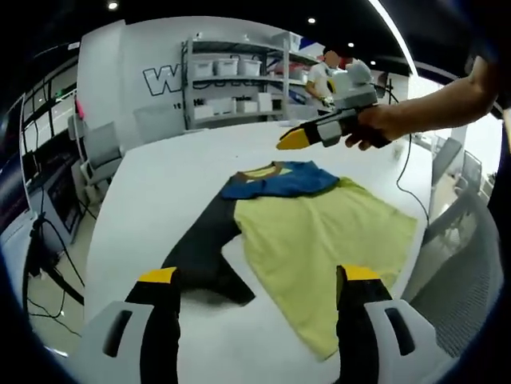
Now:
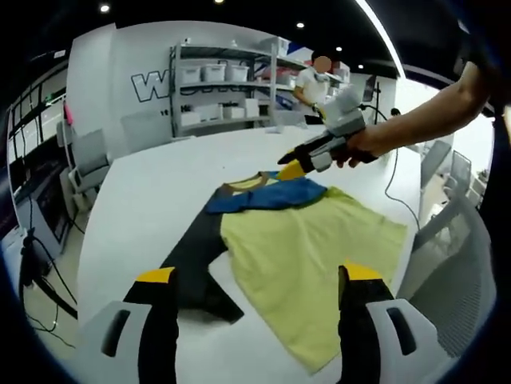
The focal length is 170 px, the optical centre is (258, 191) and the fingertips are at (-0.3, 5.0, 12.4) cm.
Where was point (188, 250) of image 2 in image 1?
[201, 233]
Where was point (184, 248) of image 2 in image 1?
[197, 231]
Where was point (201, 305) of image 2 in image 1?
[213, 285]
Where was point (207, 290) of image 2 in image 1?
[219, 272]
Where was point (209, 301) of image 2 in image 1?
[221, 280]
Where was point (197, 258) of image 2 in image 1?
[210, 241]
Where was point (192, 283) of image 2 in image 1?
[203, 264]
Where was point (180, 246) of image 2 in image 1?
[193, 230]
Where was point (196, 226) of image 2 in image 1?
[210, 210]
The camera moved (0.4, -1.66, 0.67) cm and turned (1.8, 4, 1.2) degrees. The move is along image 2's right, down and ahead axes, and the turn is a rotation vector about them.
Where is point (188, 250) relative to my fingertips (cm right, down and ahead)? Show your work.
In image 1: (201, 233)
Lens distortion: small
Without the rotation = (201, 233) rotated by (-1.8, -4, -1.2) degrees = (188, 241)
Shift in y = 241 - 250 = -9 px, too small to triangulate
Depth ≈ 25.7 cm
Right of the camera ≈ -11.8 cm
Down from the camera ≈ 9.9 cm
From the fingertips = (right, down, depth) - fingertips = (-11.8, 9.9, 25.7) - (-0.3, 5.0, 12.4) = (-11.5, 4.9, 13.3) cm
Between the fingers? no
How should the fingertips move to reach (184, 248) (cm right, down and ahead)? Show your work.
In image 1: (197, 231)
Lens distortion: too large to triangulate
Depth ≈ 25.9 cm
Right of the camera ≈ -12.8 cm
Down from the camera ≈ 9.8 cm
From the fingertips = (right, down, depth) - fingertips = (-12.8, 9.8, 25.9) - (-0.3, 5.0, 12.4) = (-12.5, 4.8, 13.5) cm
Between the fingers? no
